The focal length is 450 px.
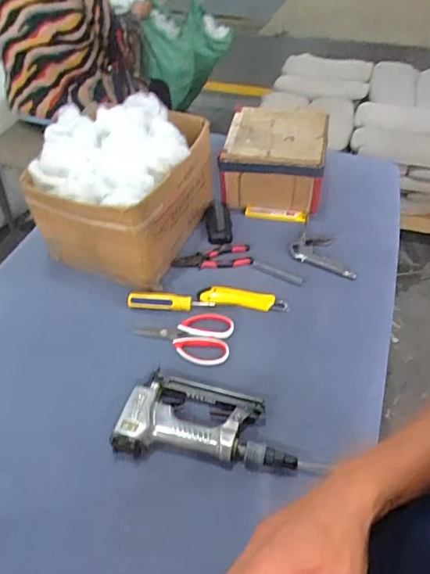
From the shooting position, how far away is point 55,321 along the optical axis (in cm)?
81.9

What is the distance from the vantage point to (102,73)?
71.16 inches

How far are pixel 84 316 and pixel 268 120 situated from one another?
1.911 feet

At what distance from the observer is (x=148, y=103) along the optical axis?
82.1cm

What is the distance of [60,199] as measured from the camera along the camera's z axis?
75.4cm

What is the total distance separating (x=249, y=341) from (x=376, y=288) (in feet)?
0.859

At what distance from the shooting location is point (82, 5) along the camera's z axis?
1.601m

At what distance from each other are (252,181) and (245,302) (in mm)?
272

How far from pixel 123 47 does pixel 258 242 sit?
137.6 centimetres

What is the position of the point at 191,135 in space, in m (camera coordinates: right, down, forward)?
(-0.048, -0.307, 0.921)

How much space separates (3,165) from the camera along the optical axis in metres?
1.831

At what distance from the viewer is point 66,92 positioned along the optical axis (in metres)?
1.744

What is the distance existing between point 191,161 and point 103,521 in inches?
23.24

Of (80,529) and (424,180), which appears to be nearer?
(80,529)

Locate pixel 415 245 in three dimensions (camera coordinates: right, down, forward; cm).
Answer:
(84.3, -17.3, 190.5)

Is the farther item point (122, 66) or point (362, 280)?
point (122, 66)

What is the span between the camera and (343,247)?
35.40 inches

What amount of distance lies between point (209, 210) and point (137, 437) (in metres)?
0.512

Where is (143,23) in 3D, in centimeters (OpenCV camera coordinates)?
(-29.8, -110.0, 188.9)

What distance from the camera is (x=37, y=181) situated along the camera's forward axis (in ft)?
2.546

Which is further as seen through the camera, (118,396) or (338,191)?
(338,191)

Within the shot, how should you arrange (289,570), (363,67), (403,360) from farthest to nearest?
(363,67), (403,360), (289,570)

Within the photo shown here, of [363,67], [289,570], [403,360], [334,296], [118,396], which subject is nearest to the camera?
[289,570]
